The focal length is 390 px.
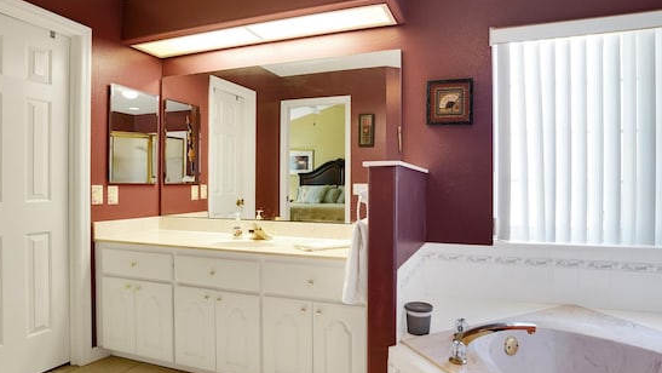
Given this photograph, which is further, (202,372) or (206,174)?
(206,174)

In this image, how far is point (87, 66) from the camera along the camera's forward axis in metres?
2.58

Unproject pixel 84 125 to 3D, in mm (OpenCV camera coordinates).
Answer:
(-1551, -383, 2564)

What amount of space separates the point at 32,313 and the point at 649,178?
139 inches

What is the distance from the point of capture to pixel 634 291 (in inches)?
77.3

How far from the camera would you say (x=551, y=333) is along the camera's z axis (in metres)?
1.71

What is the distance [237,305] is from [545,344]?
1.56 metres

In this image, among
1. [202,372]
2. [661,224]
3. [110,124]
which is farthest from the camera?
[110,124]

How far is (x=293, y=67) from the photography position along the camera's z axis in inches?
104

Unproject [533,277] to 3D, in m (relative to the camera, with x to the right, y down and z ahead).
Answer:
(1.15, 0.52, 2.15)

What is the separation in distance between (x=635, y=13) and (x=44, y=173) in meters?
3.38

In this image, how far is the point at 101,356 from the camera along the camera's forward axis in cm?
263

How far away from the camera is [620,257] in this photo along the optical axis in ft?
6.55

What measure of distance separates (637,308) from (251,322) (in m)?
2.06

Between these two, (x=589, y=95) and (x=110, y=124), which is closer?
(x=589, y=95)

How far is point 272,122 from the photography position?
8.84ft

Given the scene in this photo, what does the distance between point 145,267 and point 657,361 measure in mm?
2619

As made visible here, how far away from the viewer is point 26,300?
7.64 ft

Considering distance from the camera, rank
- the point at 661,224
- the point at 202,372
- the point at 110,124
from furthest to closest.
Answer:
the point at 110,124
the point at 202,372
the point at 661,224

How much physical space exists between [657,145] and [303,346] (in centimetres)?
212

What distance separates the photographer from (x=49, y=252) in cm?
245

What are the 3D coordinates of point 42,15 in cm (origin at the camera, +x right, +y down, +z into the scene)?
(-164, -98, 236)
